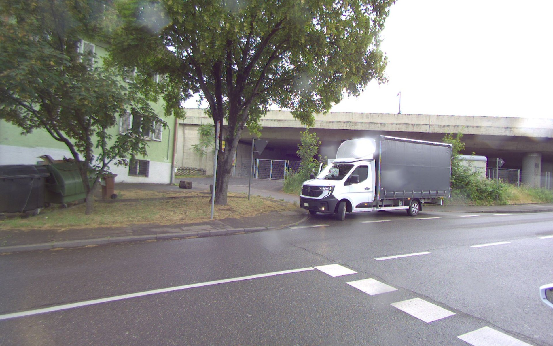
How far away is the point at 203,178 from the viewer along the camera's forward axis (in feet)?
84.8

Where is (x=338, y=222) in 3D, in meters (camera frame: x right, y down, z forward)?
(2.15, 1.62, 10.22)

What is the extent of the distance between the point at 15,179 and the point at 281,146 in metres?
40.6

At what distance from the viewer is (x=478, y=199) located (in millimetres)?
17928

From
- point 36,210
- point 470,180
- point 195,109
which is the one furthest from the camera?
point 195,109

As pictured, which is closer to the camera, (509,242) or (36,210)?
(509,242)

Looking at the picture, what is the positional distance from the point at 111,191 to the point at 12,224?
3.82 m

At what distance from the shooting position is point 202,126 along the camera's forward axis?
32.1m

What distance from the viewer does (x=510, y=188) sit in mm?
20495

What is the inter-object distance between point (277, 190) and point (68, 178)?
1366cm

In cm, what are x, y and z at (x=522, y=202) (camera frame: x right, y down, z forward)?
(1581, 172, 1842)

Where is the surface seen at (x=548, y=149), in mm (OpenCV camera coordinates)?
(28636, -2567, 30102)

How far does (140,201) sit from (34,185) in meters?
3.14

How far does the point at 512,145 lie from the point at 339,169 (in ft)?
97.3

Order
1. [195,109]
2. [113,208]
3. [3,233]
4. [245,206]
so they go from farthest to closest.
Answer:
[195,109], [245,206], [113,208], [3,233]

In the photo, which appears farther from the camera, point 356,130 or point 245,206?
point 356,130

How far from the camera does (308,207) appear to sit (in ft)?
35.9

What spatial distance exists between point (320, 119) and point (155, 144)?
17.9 metres

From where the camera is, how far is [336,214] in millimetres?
10593

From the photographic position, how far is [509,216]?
12348 mm

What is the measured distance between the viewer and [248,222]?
8.78 meters

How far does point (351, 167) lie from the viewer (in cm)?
1095

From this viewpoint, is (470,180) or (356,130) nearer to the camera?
(470,180)
